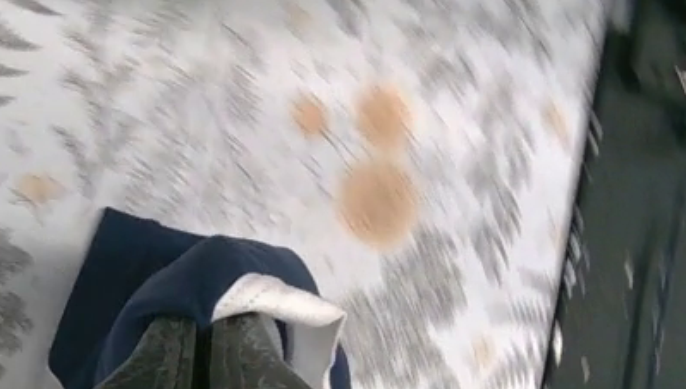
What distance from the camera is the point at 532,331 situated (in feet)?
1.306

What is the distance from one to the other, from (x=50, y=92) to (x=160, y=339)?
235mm

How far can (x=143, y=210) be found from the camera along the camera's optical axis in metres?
0.323

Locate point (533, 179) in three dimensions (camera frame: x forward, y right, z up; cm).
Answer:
(40.6, 9.7, 0.7)

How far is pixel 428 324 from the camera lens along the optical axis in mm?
375

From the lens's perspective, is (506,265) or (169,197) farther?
(506,265)

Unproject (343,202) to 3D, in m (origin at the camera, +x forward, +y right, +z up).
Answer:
(0.362, -0.002, -0.004)

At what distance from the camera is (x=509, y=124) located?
403 millimetres

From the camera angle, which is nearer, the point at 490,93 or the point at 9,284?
the point at 9,284

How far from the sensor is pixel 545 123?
1.350 feet

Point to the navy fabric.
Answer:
[183,293]

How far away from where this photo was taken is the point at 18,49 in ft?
1.007

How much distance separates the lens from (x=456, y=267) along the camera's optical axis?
1.259ft

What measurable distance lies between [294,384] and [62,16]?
27.1cm

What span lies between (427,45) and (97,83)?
16.7cm

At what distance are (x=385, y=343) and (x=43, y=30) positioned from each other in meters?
0.216

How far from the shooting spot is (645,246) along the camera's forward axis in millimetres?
429
